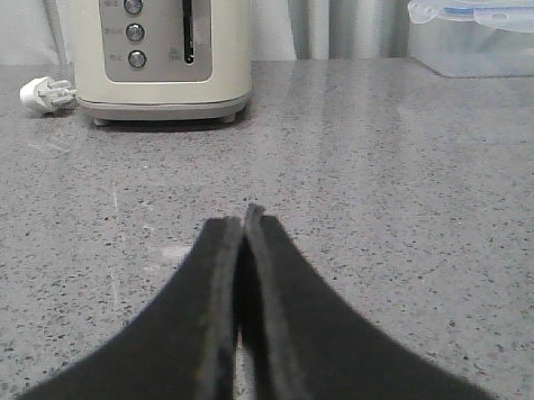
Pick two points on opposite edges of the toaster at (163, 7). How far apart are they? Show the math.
Physical span ≈ 13.8 cm
Edge pixels: (70, 7), (250, 7)
Span in pixels = 250 - 70 = 180 px
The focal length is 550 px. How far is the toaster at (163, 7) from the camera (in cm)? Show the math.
Distance from the camera = focal length × physical span / span in pixels = 550 × 13.8 / 180 = 42.2 cm
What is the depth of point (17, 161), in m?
0.405
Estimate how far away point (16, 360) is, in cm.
22.0
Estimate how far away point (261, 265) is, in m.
0.096
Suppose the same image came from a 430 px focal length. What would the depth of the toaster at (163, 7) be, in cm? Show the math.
Distance from the camera = focal length × physical span / span in pixels = 430 × 13.8 / 180 = 33.0 cm
